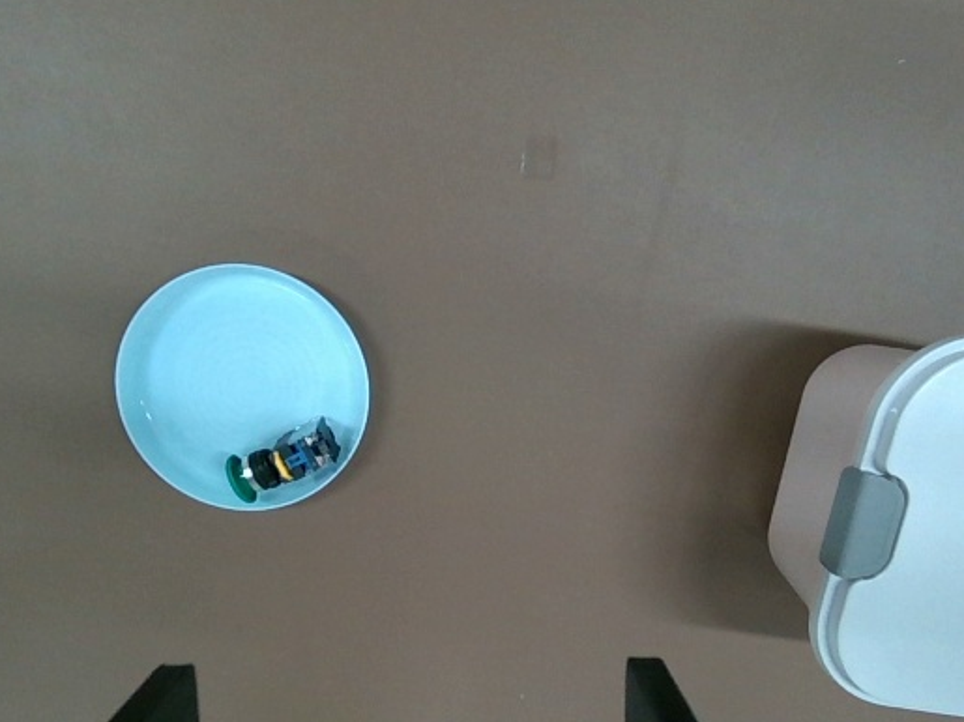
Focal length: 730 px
Question: How far must the jaws travel forward to reach the level of the blue plate near [238, 354]?
A: 384mm B: 241mm
Answer: A

Question: Move the jaws to point at the blue plate near [238, 354]: how far each way?
A: left by 157mm, then down by 64mm B: right by 157mm, then up by 64mm C: left by 157mm, then up by 64mm D: right by 157mm, then down by 64mm
Answer: C

